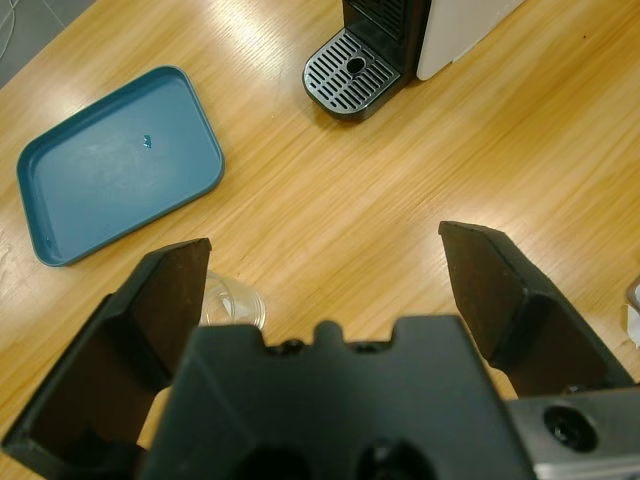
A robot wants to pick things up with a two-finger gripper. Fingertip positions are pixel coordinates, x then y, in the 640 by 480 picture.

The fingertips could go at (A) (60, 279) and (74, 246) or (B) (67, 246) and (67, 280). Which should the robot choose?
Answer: A

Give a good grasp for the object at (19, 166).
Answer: [[129, 212], [143, 247]]

